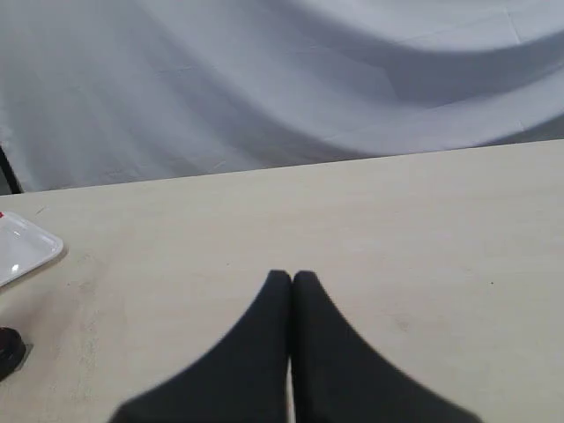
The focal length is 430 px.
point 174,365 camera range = 378 millimetres
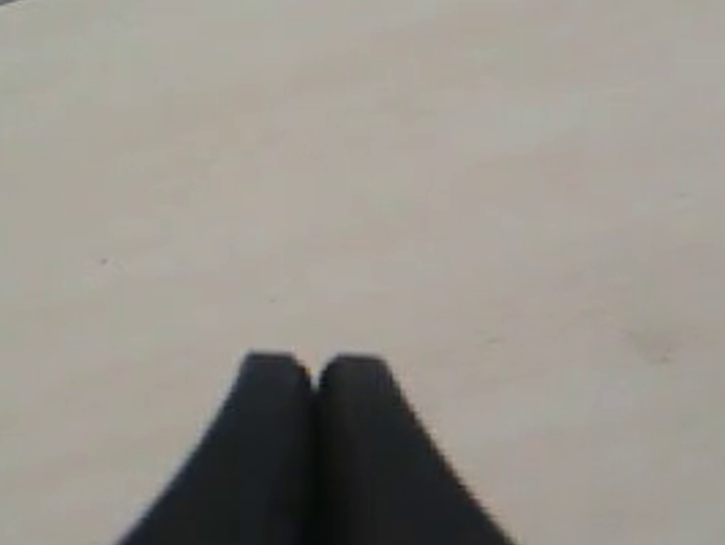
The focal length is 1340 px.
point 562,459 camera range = 377 millimetres
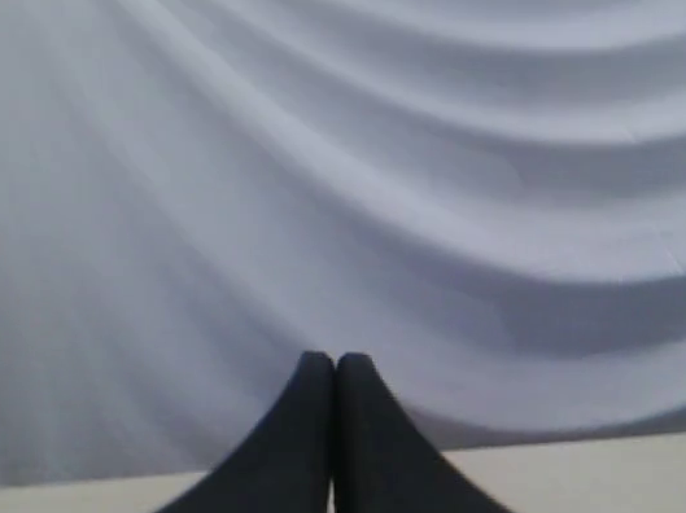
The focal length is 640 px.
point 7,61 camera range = 1195 millimetres
